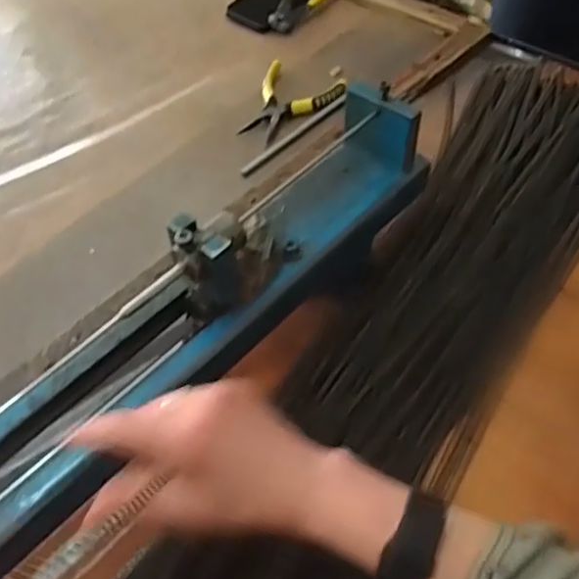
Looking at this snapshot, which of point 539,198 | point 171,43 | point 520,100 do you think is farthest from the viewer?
point 171,43

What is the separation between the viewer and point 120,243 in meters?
0.647

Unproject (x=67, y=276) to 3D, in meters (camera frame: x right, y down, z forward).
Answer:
(-0.224, -0.012, 0.620)

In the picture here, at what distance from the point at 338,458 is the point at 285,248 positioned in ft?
0.673

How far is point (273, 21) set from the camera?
89.7 cm

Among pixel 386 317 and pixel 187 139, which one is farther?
pixel 187 139

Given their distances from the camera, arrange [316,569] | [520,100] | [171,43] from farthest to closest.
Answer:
[171,43] → [520,100] → [316,569]

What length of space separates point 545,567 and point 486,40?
2.367 feet

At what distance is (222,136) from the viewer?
72.9 centimetres

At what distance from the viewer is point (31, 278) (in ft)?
1.995

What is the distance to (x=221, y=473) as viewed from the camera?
0.335 m

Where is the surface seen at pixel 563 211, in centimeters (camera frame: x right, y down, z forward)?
(27.2, -7.7, 63.2)

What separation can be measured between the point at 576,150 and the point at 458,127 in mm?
125

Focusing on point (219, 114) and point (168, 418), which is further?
point (219, 114)

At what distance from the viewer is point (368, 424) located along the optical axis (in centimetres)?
46.4

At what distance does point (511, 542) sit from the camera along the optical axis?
31.8 centimetres

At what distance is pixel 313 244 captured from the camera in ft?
1.691

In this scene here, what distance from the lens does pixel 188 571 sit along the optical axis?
1.306 feet

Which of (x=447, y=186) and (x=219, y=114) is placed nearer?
(x=447, y=186)

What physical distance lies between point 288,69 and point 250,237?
42.9cm

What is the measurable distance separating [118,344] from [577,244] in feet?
1.464

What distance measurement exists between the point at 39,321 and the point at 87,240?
98 millimetres

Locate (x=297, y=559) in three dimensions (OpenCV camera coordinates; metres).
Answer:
(0.005, 0.182, 0.411)
